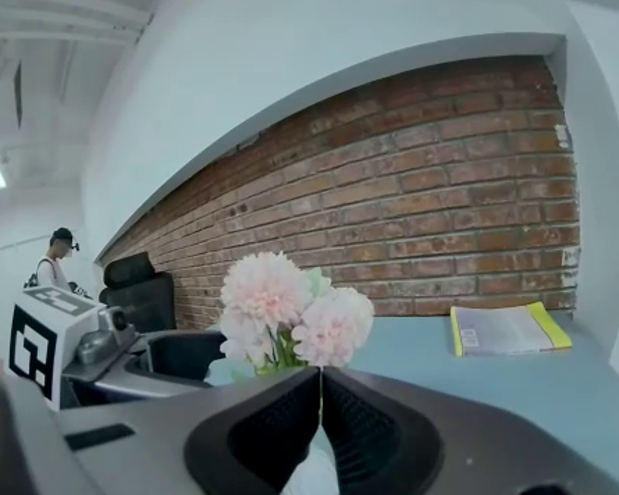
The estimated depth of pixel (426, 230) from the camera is 20.0 in.
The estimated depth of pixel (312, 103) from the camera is 21.7 in.
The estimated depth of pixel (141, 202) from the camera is 42.6 in.
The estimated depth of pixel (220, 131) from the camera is 25.1 in.
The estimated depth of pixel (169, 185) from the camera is 37.0 in.
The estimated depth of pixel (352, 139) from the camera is 22.3 in.
